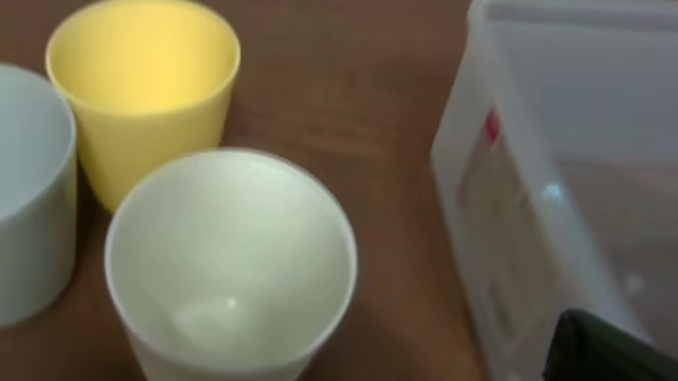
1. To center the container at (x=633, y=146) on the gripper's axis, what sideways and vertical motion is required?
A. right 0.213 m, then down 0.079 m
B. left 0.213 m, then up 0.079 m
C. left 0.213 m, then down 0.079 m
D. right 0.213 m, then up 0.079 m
A
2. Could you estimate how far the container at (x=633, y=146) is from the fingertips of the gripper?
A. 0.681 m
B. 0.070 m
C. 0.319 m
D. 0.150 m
C
